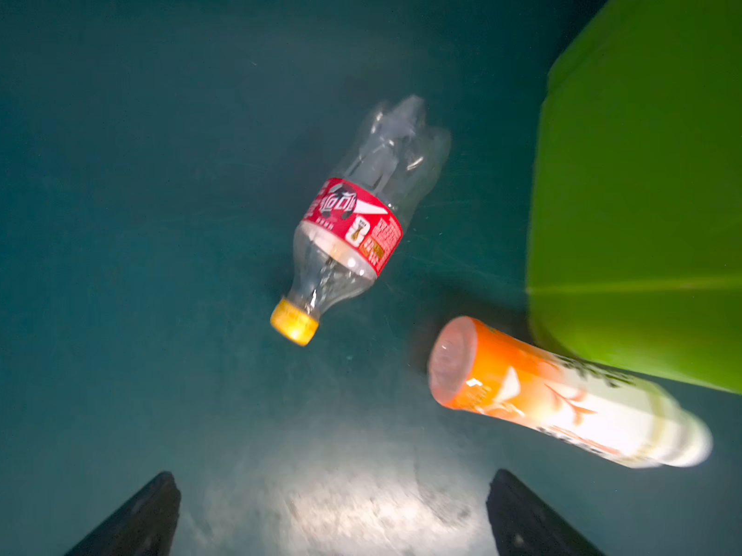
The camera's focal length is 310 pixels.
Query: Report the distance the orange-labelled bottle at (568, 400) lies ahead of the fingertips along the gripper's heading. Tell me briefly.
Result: 8.8 centimeters forward.
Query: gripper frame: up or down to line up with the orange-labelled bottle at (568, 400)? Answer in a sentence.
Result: For pointing at the orange-labelled bottle at (568, 400), the required vertical shift in the gripper frame is down.
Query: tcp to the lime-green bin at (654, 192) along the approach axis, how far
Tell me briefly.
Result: The lime-green bin at (654, 192): 10.0 centimeters.
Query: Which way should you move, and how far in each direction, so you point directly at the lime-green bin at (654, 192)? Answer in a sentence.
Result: The move is 16.4 centimeters right and 6.3 centimeters up.
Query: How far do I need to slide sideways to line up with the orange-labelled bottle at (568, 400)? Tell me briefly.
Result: 15.2 centimeters right, more or less.
